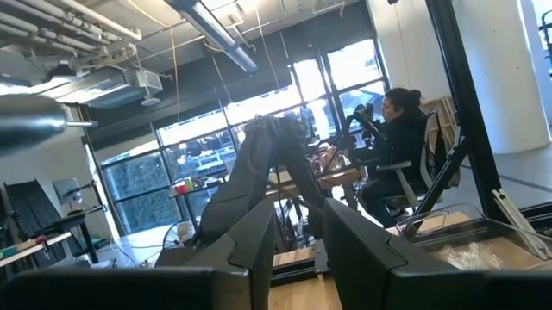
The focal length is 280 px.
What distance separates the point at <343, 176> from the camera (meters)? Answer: The camera is 2.017 meters from the point at <343, 176>.
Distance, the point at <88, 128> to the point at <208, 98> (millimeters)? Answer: Straight line: 2339 millimeters.
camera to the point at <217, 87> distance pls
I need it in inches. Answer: The point at <217, 87> sits about 183.6 inches away.
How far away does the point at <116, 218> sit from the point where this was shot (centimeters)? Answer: I'd estimate 499.9 centimeters.
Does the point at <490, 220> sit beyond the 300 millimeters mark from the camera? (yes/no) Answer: yes
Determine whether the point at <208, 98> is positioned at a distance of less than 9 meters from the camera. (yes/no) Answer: yes
